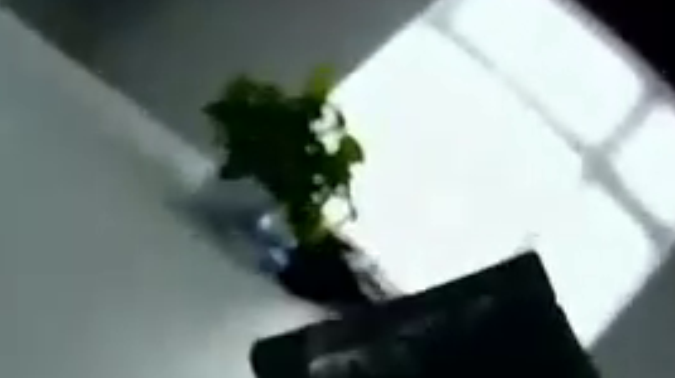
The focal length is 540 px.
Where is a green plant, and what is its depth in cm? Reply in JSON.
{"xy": [280, 139], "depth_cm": 100.9}
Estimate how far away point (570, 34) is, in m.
2.487
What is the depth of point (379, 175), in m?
2.400
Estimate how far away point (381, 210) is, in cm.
238.3
